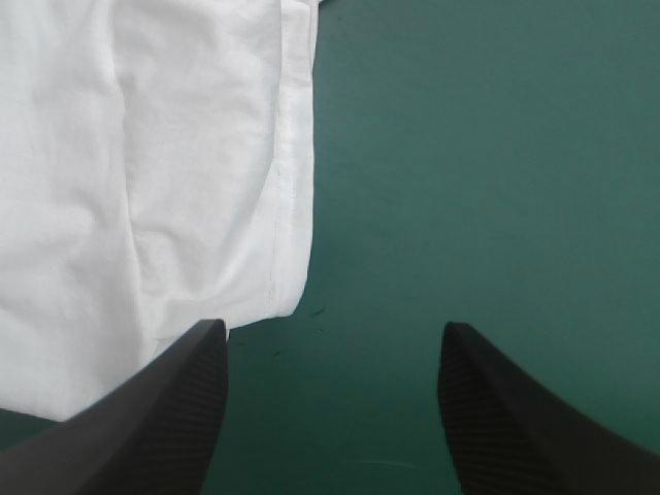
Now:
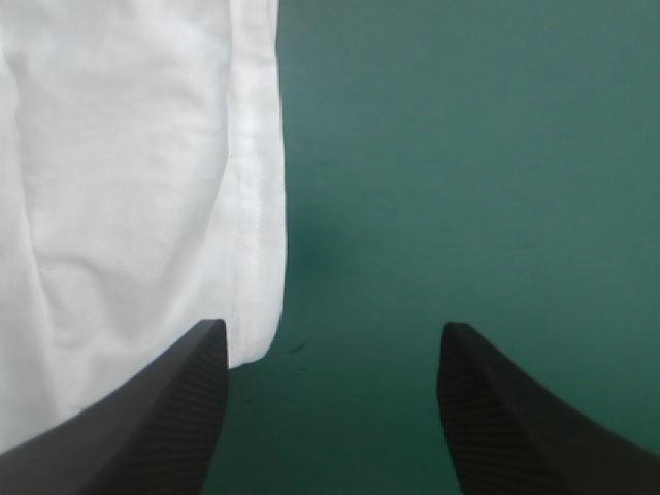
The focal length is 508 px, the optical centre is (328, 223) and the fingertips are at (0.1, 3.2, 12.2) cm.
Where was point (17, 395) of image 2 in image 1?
[108, 332]
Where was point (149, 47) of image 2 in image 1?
[224, 72]
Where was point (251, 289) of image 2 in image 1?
[285, 260]
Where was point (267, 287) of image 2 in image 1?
[296, 259]
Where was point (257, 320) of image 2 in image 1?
[288, 283]
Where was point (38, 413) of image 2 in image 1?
[128, 344]
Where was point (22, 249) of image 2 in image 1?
[122, 220]
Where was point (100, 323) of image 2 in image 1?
[175, 277]
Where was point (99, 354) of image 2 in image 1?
[173, 300]
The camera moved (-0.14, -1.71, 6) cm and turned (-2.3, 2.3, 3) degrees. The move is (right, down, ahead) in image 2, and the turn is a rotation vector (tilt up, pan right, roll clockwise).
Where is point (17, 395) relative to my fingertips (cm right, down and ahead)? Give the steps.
Same point in image 1: (108, 332)
Lens distortion: small
With the camera's turn undone = (108, 332) rotated by (2.3, -2.3, -3) degrees = (91, 325)
Disparity in x = 91 - 17 = 74 px
Pixels from centre = 91 - 328 = -237 px
Depth = (focal length * move right - pixels from centre * move ahead) / disparity = (508 * (-0.14) - (-237) * 6) / 74 = (-71.12 - (-1422)) / 74 = 1350.88 / 74 = 18.3 cm
Right of the camera ~ -11.1 cm
Down from the camera ~ 6.1 cm
From the fingertips = (right, down, depth) - fingertips = (-11.1, 6.1, 18.3) - (0.1, 3.2, 12.2) = (-11.2, 2.9, 6.1) cm
If I closed now, would that point be between the fingertips? no
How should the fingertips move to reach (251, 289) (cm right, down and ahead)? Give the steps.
Same point in image 1: (285, 260)
Lens distortion: small
With the camera's turn undone = (285, 260) rotated by (2.3, -2.3, -3) degrees = (266, 242)
Disparity in y = 242 - 289 = -47 px
Pixels from centre = 242 - 223 = 19 px
Depth = (focal length * move down - pixels from centre * move ahead) / disparity = (508 * (-1.71) - 19 * 6) / (-47) = (-868.68 - 114) / (-47) = -982.68 / (-47) = 20.9 cm
Right of the camera = (x - centre x) * depth / focal length = (251 - 328) * 20.9 / 508 = -3.2 cm
Down from the camera = (y - centre y) * depth / focal length = (289 - 223) * 20.9 / 508 = 2.7 cm
From the fingertips = (right, down, depth) - fingertips = (-3.2, 2.7, 20.9) - (0.1, 3.2, 12.2) = (-3.3, -0.5, 8.7) cm
If I closed now, would that point be between the fingertips? no
